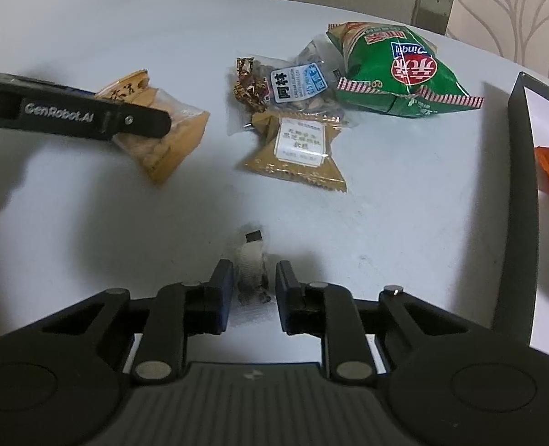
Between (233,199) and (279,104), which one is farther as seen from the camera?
(279,104)

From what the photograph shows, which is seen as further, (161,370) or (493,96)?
(493,96)

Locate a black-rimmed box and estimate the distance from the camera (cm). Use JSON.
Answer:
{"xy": [518, 195], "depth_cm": 20.4}

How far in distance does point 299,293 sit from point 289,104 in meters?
0.177

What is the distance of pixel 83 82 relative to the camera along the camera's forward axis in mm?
275

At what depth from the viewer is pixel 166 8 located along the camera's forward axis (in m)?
0.387

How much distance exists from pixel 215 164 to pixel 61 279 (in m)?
0.121

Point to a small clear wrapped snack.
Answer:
(251, 264)

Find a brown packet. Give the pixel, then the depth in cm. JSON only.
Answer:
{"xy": [299, 150], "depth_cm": 19.8}

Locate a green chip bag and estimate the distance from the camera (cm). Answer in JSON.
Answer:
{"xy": [397, 72], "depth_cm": 22.0}

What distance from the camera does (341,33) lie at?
0.272 meters

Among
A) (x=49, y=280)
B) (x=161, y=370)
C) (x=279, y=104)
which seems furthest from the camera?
(x=279, y=104)

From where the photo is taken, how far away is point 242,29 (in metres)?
0.341

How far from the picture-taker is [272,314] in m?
0.164

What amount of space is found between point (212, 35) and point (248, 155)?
0.658ft

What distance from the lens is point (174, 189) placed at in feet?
0.676

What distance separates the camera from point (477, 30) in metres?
0.456

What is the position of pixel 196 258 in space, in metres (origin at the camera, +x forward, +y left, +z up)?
(0.182, 0.042, -0.020)

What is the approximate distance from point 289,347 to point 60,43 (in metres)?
0.444

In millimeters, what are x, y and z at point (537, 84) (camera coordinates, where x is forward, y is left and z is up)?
(256, -281, 135)

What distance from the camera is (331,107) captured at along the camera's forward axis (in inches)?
9.51
